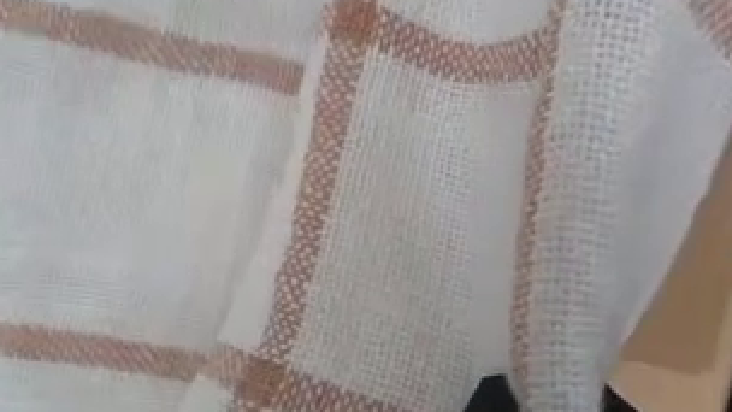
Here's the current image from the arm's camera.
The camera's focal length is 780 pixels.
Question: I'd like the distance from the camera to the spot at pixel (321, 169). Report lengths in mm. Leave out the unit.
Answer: 137

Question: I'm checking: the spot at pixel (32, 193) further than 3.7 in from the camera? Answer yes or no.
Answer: Yes

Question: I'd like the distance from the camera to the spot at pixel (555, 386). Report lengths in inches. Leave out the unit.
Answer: 3.2

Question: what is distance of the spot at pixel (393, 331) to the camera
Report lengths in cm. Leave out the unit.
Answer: 12.8

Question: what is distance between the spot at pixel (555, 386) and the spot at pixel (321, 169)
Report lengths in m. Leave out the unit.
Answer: 0.067

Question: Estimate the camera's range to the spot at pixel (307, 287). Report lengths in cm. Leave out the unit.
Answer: 13.3

